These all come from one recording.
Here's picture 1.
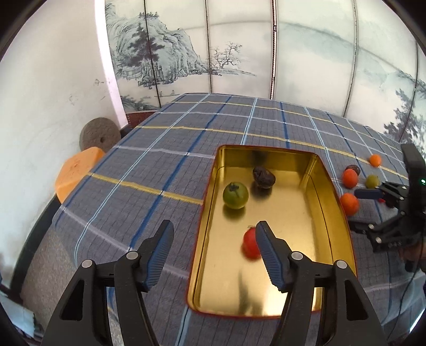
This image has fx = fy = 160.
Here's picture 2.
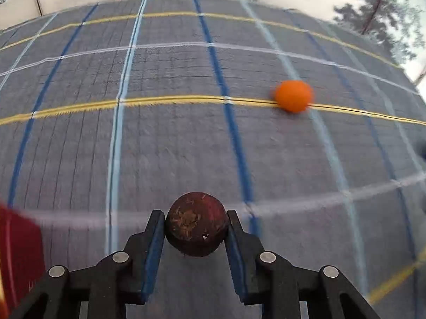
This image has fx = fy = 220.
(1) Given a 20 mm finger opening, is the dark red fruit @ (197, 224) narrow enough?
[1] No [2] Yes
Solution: [1]
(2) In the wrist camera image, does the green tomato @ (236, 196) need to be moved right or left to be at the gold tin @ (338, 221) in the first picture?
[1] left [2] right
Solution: [2]
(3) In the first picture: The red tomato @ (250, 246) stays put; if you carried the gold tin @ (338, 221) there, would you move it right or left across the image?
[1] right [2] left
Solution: [2]
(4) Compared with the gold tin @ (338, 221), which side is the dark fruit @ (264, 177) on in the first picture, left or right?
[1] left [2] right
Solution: [1]
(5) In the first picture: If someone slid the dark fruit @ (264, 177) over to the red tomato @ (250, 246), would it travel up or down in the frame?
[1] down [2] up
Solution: [1]
